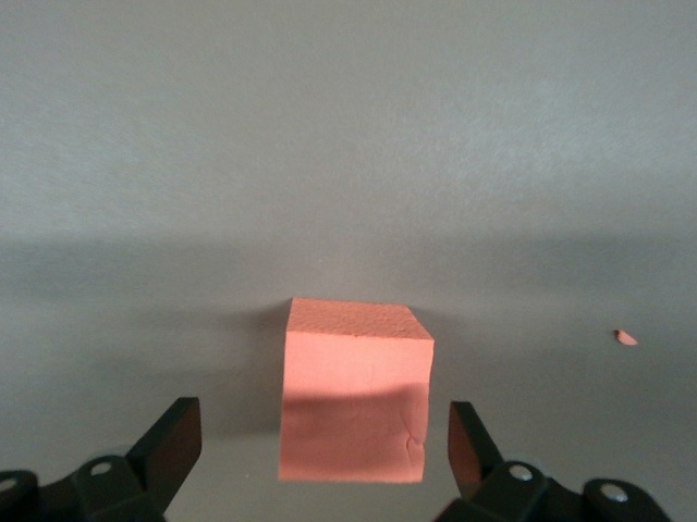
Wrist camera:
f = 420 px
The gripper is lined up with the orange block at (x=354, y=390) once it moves 11 mm right and 15 mm up.
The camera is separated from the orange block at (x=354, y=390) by 160 mm.
